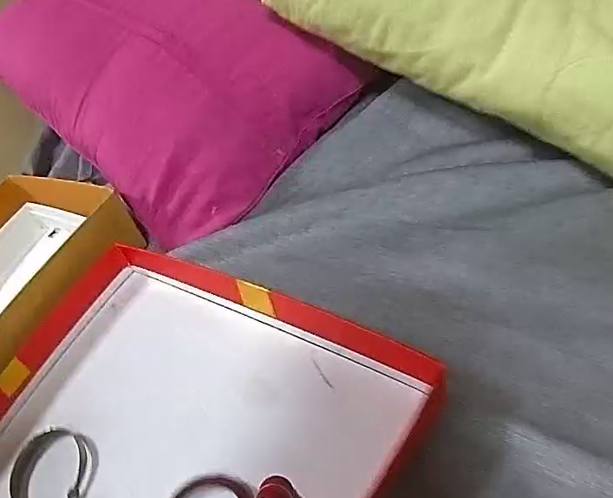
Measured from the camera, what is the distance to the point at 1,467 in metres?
0.29

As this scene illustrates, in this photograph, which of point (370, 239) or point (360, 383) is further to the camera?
point (370, 239)

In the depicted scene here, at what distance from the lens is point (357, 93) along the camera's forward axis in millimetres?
473

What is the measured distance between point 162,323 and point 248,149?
16.1 cm

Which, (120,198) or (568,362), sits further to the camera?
(120,198)

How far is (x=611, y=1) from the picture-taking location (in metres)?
0.38

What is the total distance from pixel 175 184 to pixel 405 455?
274mm

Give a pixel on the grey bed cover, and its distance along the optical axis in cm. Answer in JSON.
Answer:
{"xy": [562, 316], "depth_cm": 28.2}

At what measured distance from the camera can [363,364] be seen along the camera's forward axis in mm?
277

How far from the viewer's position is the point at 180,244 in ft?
1.34

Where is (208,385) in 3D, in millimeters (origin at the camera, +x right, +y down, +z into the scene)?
(-56, 78, 295)

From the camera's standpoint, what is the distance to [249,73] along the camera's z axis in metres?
0.43

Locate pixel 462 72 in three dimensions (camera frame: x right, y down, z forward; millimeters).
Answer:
(112, -133, 364)

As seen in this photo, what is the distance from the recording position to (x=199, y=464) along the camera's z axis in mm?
257

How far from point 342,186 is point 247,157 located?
8.0cm

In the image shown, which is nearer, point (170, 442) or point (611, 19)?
point (170, 442)

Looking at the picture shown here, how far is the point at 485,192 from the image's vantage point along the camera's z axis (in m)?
0.37
